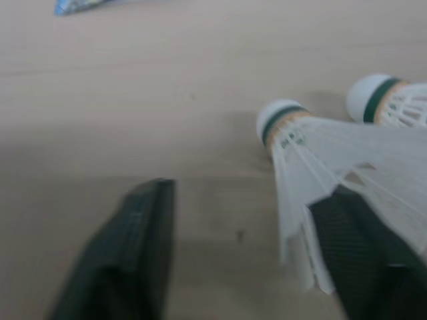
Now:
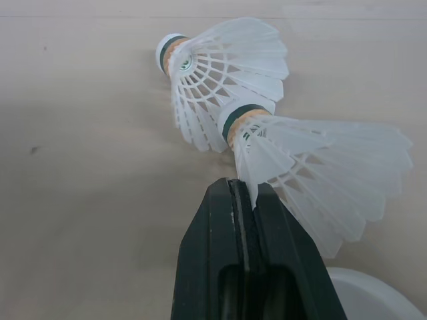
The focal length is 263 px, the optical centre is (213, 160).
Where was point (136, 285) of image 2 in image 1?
out of view
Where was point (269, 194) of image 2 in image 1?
on the gripper
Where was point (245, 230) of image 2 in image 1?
on the gripper
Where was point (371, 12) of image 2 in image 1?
out of view
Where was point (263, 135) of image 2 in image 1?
moved
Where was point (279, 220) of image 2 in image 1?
on the gripper
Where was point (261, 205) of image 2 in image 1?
on the gripper
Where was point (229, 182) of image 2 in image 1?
on the gripper
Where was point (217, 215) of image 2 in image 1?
on the gripper
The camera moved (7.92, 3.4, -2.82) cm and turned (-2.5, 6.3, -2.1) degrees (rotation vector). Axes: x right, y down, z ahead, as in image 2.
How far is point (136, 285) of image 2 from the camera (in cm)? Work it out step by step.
In image 1: out of view, so can't triangulate
Depth by eye ≈ 9.9 cm
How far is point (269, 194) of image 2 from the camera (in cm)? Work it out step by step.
In image 1: it moves with the camera, so can't triangulate
Depth by eye ≈ 7.5 cm
